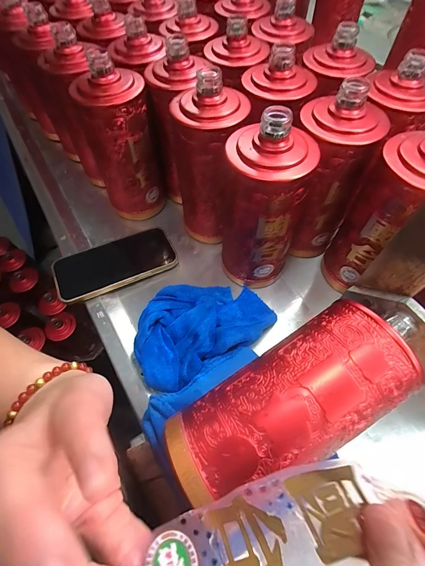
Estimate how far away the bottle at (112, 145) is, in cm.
39.2
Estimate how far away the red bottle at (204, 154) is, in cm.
36.1
